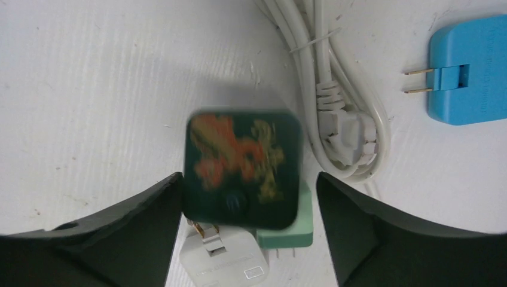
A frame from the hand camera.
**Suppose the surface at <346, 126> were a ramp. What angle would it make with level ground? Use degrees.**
Approx. 22°.

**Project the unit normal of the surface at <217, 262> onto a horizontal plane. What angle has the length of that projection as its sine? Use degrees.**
Approx. 3°.

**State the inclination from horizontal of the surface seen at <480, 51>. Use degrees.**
Approx. 4°.

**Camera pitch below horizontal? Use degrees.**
Approx. 74°.

